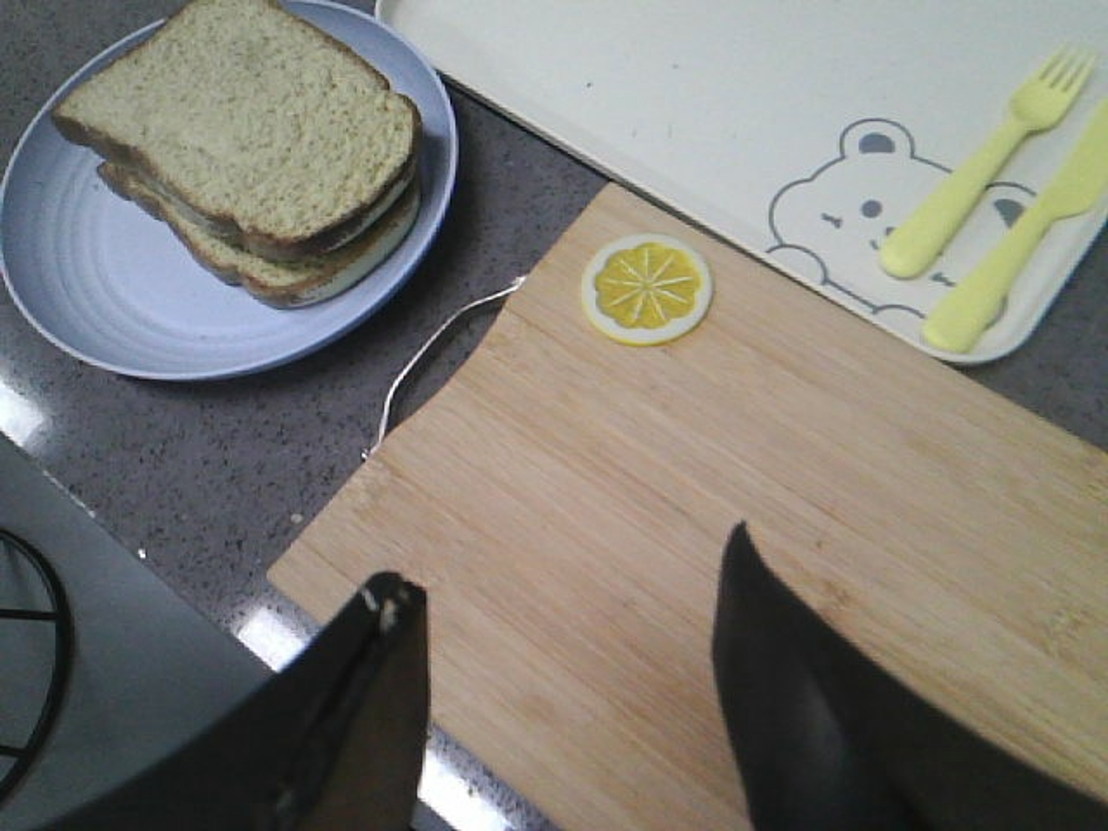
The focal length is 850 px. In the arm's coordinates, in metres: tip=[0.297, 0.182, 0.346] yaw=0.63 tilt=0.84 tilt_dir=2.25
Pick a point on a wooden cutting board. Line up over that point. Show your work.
Wooden cutting board: at (563, 494)
Going straight down, the gripper lands at: (607, 758)
Gap right in the image: about -0.013 m
Gap up in the image: about 0.099 m
Image right, in the arm's axes = (cos(yaw), sin(yaw)) = (cos(0.63), sin(0.63)) = (0.808, 0.589)
Image up, in the arm's axes = (-sin(yaw), cos(yaw)) = (-0.589, 0.808)
Move = gap right * image right + gap up * image up = -0.013 * (0.808, 0.589) + 0.099 * (-0.589, 0.808) = (-0.069, 0.072) m
New position = tip + move = (0.297, 0.182) + (-0.069, 0.072) = (0.228, 0.254) m
Distance to move = sqrt((-0.069)^2 + 0.072^2) = 0.100 m
Lined up before the move (within 0.02 m)? 0.100 >= 0.02, so no
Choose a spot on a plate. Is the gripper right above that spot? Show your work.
Plate: at (101, 277)
Going straight down, the gripper lands at: (607, 758)
Gap right in the image: about -0.242 m
Gap up in the image: about 0.227 m
Image right, in the arm's axes = (cos(yaw), sin(yaw)) = (cos(0.63), sin(0.63)) = (0.808, 0.589)
Image up, in the arm's axes = (-sin(yaw), cos(yaw)) = (-0.589, 0.808)
Move = gap right * image right + gap up * image up = -0.242 * (0.808, 0.589) + 0.227 * (-0.589, 0.808) = (-0.329, 0.041) m
New position = tip + move = (0.297, 0.182) + (-0.329, 0.041) = (-0.032, 0.223) m
Distance to move = sqrt((-0.329)^2 + 0.041^2) = 0.332 m
Lined up (within 0.02 m)? 0.332 >= 0.02, so no
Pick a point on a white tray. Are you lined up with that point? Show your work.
White tray: at (752, 113)
Going straight down, the gripper lands at: (607, 758)
Gap right in the image: about 0.087 m
Gap up in the image: about 0.301 m
Image right, in the arm's axes = (cos(yaw), sin(yaw)) = (cos(0.63), sin(0.63)) = (0.808, 0.589)
Image up, in the arm's axes = (-sin(yaw), cos(yaw)) = (-0.589, 0.808)
Move = gap right * image right + gap up * image up = 0.087 * (0.808, 0.589) + 0.301 * (-0.589, 0.808) = (-0.107, 0.294) m
New position = tip + move = (0.297, 0.182) + (-0.107, 0.294) = (0.190, 0.476) m
Distance to move = sqrt((-0.107)^2 + 0.294^2) = 0.313 m
Lined up (within 0.02 m)? 0.313 >= 0.02, so no
